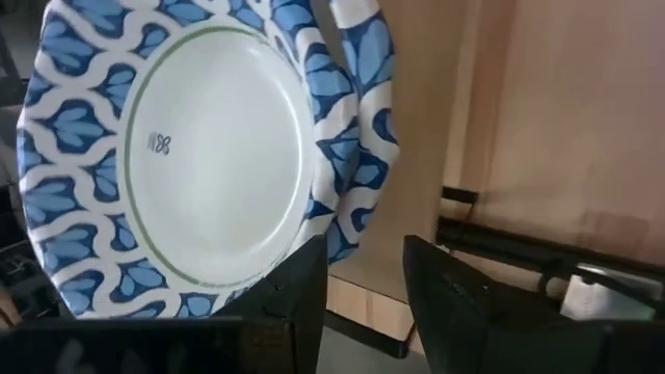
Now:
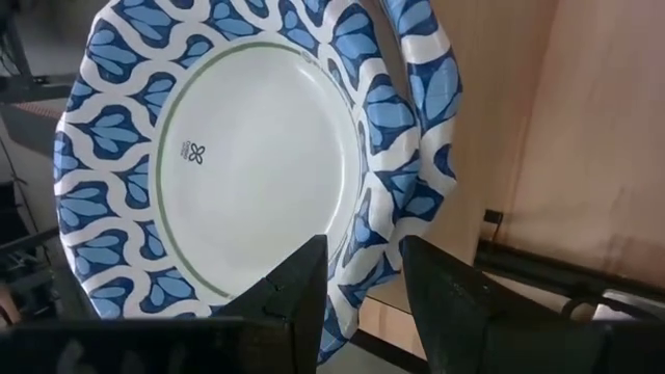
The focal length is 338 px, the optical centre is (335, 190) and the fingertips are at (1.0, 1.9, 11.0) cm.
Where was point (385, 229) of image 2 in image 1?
[328, 198]
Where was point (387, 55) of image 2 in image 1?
[323, 25]
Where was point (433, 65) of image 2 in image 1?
[362, 28]
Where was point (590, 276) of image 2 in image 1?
[565, 252]
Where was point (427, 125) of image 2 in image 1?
[363, 90]
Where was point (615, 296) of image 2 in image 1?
[588, 270]
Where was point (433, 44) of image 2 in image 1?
[360, 6]
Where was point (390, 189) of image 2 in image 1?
[330, 158]
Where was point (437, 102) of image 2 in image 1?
[370, 66]
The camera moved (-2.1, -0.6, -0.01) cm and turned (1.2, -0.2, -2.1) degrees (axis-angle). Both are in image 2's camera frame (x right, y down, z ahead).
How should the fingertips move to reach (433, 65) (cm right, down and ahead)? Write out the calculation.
In image 1: (362, 28)
Lens distortion: small
With the camera's turn undone = (362, 28) rotated by (-1.2, 0.2, 2.1) degrees = (369, 38)
Shift in x = 369 - 433 = -64 px
Pixels from centre = 369 - 335 = 34 px
Depth = (focal length * move right - pixels from centre * move ahead) / shift = (338 * (-2.1) - 34 * (-0.01)) / (-64) = (-709.8 - (-0.34)) / (-64) = -709.46 / (-64) = 11.1 cm
Right of the camera = (x - centre x) * depth / focal length = (433 - 335) * 11.1 / 338 = 3.2 cm
Down from the camera = (y - centre y) * depth / focal length = (65 - 190) * 11.1 / 338 = -4.1 cm
From the fingertips = (right, down, depth) - fingertips = (3.2, -4.1, 11.1) - (1.0, 1.9, 11.0) = (2.2, -6.0, 0.1) cm
If I closed now, would that point be between the fingertips? no
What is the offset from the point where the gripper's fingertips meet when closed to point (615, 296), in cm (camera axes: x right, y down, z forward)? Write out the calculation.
In image 1: (588, 270)
Lens distortion: small
With the camera's turn undone = (588, 270) rotated by (-1.2, 0.2, 2.1) degrees = (588, 287)
Shift in x = 588 - 615 = -27 px
Pixels from centre = 588 - 335 = 253 px
Depth = (focal length * move right - pixels from centre * move ahead) / shift = (338 * (-2.1) - 253 * (-0.01)) / (-27) = (-709.8 - (-2.53)) / (-27) = -707.27 / (-27) = 26.2 cm
Right of the camera: about 22.0 cm
Down from the camera: about 8.3 cm
From the fingertips = (right, down, depth) - fingertips = (22.0, 8.3, 26.2) - (1.0, 1.9, 11.0) = (21.0, 6.4, 15.2) cm
If I closed now, would that point be between the fingertips? no
